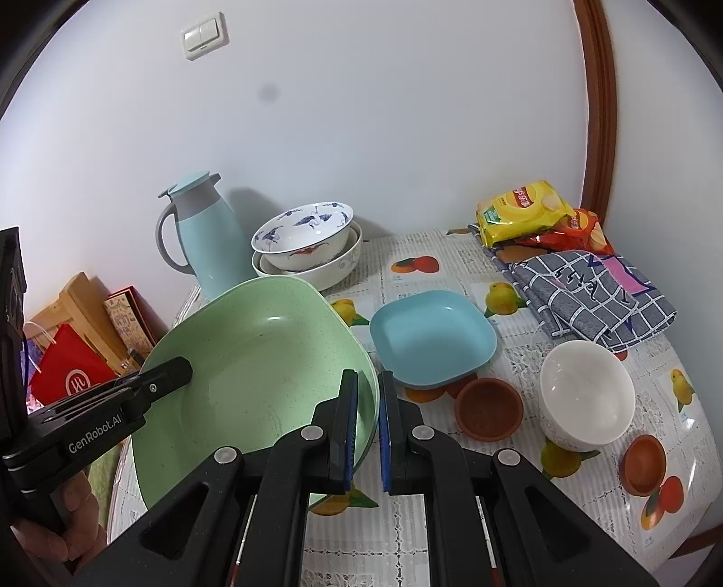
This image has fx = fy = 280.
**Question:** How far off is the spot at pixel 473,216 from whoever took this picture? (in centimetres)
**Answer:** That's 55.0 centimetres.

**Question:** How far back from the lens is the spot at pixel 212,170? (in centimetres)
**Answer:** 44.9 centimetres or so.

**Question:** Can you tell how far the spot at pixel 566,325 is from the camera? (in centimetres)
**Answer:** It's about 29.5 centimetres away.

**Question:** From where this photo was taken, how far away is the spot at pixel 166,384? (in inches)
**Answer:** Around 5.2 inches.

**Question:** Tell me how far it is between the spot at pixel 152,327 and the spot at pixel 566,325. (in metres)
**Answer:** ~1.018 metres

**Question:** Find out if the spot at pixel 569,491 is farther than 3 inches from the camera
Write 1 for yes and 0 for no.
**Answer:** 1

